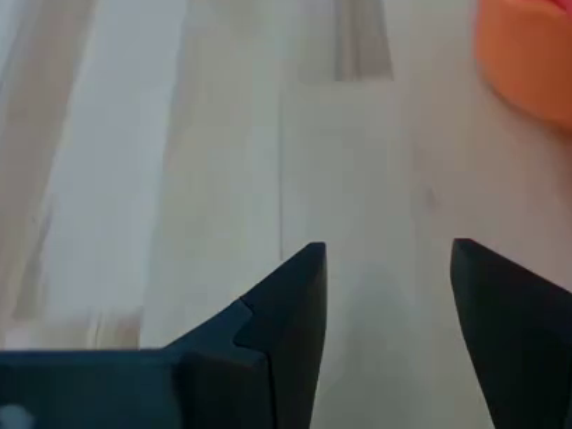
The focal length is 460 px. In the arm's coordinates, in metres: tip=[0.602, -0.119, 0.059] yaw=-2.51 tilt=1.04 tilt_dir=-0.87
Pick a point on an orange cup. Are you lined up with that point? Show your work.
Orange cup: pixel (541, 58)
Going straight down, the gripper lands at: (392, 312)
Error right in the image ≈ 0.051 m
Error up in the image ≈ 0.063 m
Image right, in the arm's axes = (cos(yaw), sin(yaw)) = (cos(-2.51), sin(-2.51)) = (-0.807, -0.590)
Image up, in the arm's axes = (-sin(yaw), cos(yaw)) = (0.590, -0.807)
Move = error right · image right + error up · image up = 0.051 · (-0.807, -0.590) + 0.063 · (0.590, -0.807) = (-0.004, -0.081) m
New position = tip + move = (0.602, -0.119) + (-0.004, -0.081) = (0.598, -0.200) m
Distance to move = √((-0.004)² + (-0.081)²) = 0.081 m
Lined up (within 0.02 m)? 0.081 ≥ 0.02, so no
